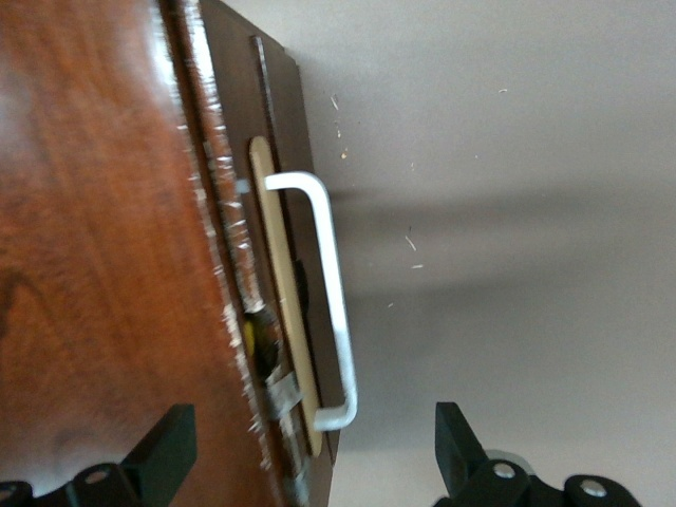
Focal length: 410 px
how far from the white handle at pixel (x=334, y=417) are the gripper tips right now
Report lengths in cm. Approximately 11.1 centimetres.
